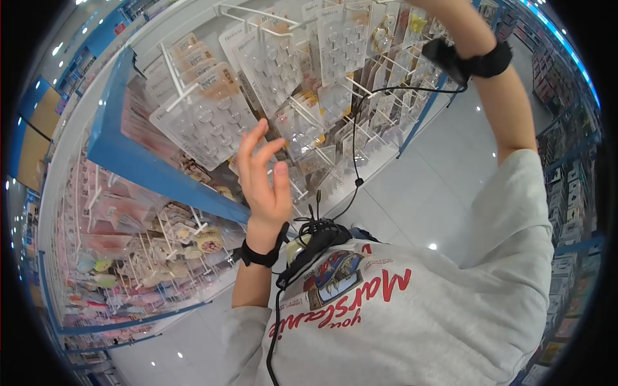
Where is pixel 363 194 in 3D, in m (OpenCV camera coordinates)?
(0.400, 0.055, 1.412)

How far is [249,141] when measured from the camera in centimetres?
20.9

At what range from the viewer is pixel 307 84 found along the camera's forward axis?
501mm

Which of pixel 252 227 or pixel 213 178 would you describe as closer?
pixel 252 227

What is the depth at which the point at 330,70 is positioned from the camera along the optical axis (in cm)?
37.7

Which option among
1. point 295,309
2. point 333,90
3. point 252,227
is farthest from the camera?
point 333,90

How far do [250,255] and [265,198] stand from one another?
123mm

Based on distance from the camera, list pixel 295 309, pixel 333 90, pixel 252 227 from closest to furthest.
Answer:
pixel 295 309 → pixel 252 227 → pixel 333 90

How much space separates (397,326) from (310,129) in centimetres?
53.6

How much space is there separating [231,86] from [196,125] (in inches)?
3.35

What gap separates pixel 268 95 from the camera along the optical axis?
13.96 inches

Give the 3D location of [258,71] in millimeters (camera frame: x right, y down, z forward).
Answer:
(-88, -200, 293)

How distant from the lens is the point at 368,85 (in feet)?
1.774

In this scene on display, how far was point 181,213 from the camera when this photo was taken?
48.9 centimetres

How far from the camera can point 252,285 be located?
0.290 m

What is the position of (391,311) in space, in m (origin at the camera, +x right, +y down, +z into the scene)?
(0.091, 0.138, 0.173)

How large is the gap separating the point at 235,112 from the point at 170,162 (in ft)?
0.754

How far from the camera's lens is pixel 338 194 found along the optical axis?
1.283m

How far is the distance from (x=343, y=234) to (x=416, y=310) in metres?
0.362

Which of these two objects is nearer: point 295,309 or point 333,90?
point 295,309

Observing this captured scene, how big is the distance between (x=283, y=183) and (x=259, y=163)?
0.036 m

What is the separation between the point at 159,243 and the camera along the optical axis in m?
0.436
